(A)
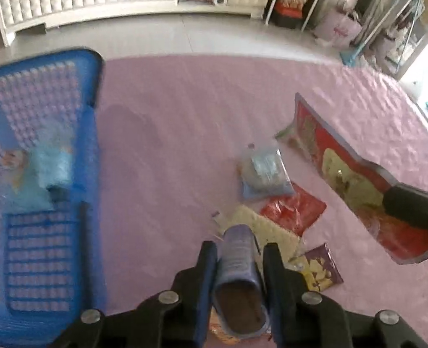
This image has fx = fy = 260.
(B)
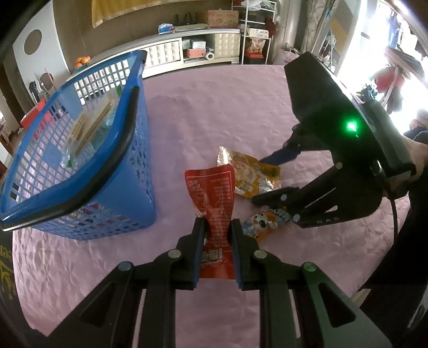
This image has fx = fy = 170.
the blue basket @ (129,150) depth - 75 millimeters.
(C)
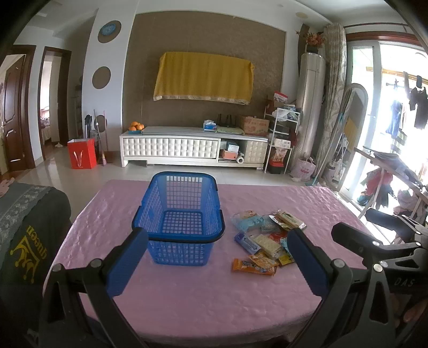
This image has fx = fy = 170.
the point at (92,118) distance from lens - 1559 millimeters.
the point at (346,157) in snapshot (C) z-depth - 2146 millimeters.
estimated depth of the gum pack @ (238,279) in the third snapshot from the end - 78 millimeters.
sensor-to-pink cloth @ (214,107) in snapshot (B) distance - 280 millimeters.
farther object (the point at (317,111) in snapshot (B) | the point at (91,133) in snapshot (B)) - The point at (91,133) in snapshot (B).
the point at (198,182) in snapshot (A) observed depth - 292 millimeters.
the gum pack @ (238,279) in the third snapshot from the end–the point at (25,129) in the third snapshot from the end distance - 322 millimeters.
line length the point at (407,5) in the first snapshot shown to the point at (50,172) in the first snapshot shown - 2575 millimeters.
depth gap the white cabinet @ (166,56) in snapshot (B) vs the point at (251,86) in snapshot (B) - 780 millimeters.
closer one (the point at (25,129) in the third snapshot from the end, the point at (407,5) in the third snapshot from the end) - The point at (25,129) in the third snapshot from the end.
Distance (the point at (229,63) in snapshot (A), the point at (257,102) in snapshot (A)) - 104 millimeters.
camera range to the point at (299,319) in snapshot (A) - 57 millimeters.
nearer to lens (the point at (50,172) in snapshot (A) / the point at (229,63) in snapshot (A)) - The point at (50,172) in snapshot (A).
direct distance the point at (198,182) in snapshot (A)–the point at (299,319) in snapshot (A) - 240 millimeters.
